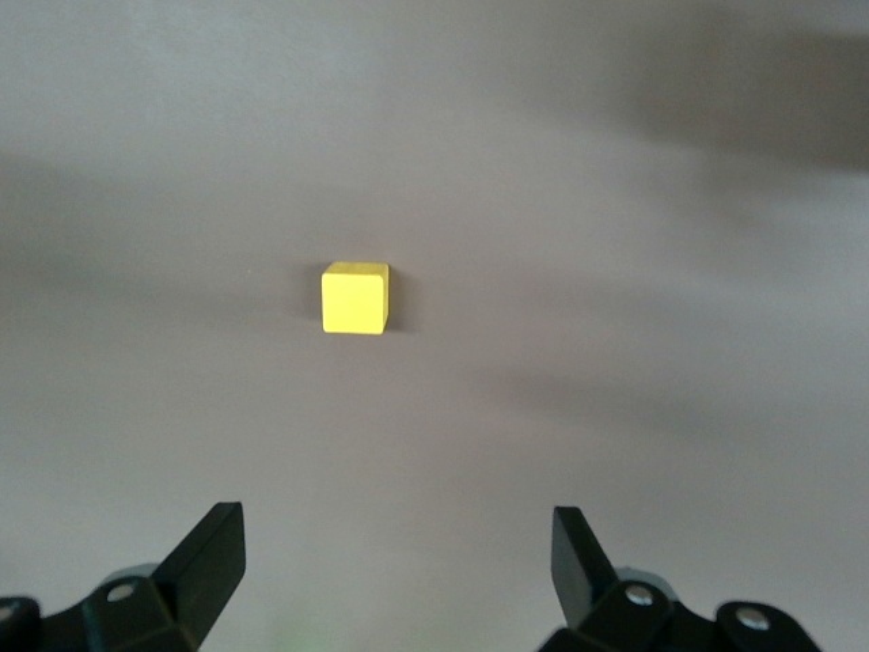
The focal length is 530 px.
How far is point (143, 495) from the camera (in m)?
0.554
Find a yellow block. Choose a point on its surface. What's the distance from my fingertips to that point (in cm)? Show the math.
Where the fingertips would meet: at (403, 519), depth ≈ 16.4 cm
Yellow block: at (355, 285), depth ≈ 42.1 cm
Forward = object depth − fingertip depth = 42.1 − 16.4 = 25.7 cm
Right of the fingertips ≈ -5.6 cm
Down from the fingertips ≈ -9.3 cm
Straight-line distance = √(forward² + right² + down²) = √(25.7² + (-5.6)² + (-9.3)²) = 27.9 cm
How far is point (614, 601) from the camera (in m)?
0.104
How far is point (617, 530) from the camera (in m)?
0.550
